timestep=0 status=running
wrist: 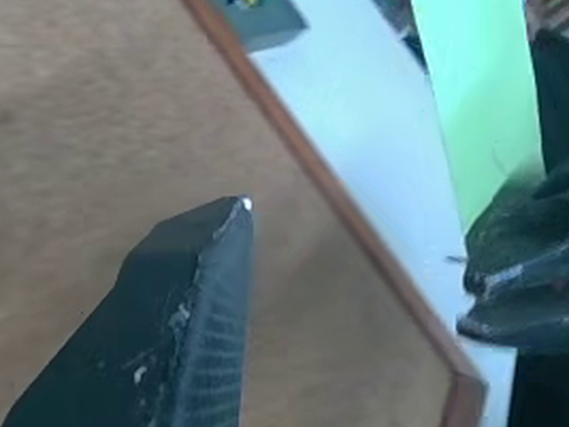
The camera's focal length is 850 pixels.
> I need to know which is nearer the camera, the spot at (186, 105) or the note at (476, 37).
Closer: the note at (476, 37)
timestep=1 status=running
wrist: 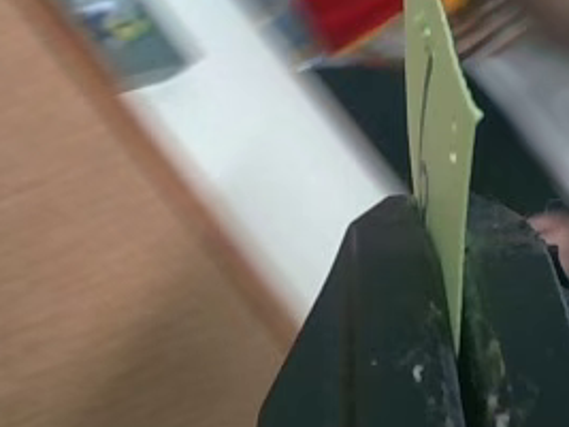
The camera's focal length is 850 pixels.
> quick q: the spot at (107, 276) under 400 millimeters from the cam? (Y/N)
Y.
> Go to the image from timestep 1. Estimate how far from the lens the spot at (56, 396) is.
The spot at (56, 396) sits about 218 millimeters away.
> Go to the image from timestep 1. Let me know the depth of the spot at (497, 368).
Roughly 63 millimeters from the viewpoint.
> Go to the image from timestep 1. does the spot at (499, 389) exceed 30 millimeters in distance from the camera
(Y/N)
Y.
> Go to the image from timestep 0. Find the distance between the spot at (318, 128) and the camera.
Somewhere near 416 millimeters.
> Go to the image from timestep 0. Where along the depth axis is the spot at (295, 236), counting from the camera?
About 311 millimeters.
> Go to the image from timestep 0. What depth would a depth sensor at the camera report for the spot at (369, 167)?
444 millimeters.
